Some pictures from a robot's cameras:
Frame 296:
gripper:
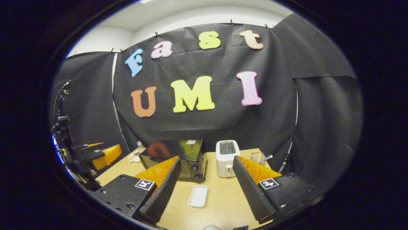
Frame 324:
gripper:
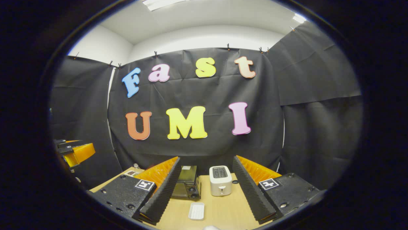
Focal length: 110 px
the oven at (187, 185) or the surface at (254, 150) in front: The oven at (187, 185).
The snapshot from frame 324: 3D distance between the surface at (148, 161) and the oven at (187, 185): 666mm.
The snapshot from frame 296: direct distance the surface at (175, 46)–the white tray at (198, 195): 1292mm.
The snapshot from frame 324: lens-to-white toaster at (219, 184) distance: 441mm.
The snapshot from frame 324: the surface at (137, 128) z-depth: 912mm.
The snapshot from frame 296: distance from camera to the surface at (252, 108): 770mm.
